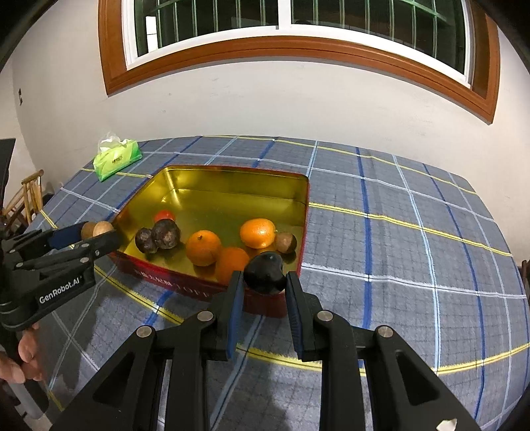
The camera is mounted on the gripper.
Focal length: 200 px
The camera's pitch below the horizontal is 43 deg.
